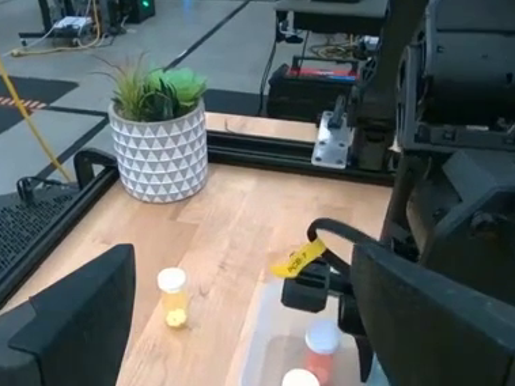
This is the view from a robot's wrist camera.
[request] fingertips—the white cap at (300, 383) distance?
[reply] 24.7 centimetres
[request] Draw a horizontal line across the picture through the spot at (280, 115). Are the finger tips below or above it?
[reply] below
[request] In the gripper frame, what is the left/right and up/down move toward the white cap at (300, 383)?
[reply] right 5.8 centimetres, down 18.5 centimetres
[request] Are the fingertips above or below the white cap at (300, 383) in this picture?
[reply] above
